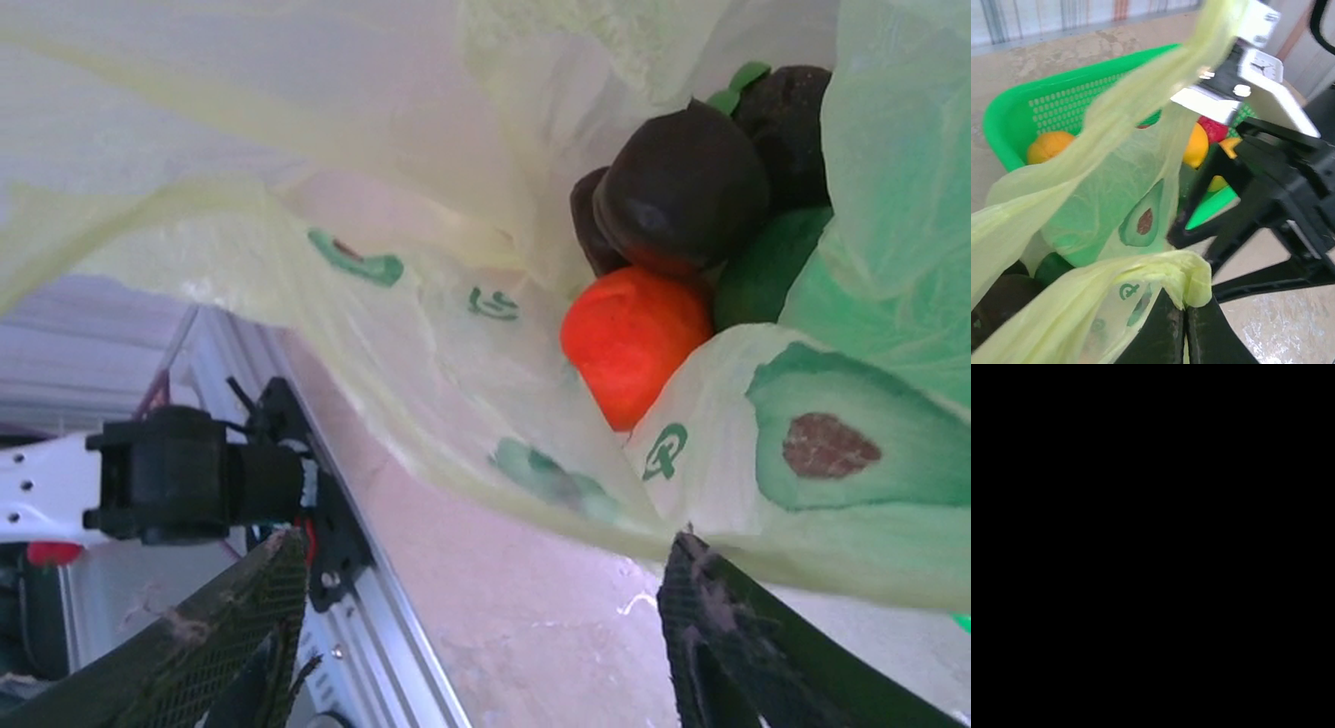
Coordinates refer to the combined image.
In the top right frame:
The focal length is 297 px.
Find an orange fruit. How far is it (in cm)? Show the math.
Position in the image: (1048, 147)
Edges: (1027, 159), (1067, 132)
Size in pixels = √((1067 − 1027)² + (159 − 132)²) = 48 px
Actual size ≈ 5.9 cm
Distance from the camera = focal length × actual size ÷ size in pixels = 297 × 5.9 ÷ 48 = 36.5 cm
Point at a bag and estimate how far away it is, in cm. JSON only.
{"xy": [1131, 228], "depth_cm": 22.6}
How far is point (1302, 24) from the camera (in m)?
0.69
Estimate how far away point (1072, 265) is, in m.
0.28
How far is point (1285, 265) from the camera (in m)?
0.15
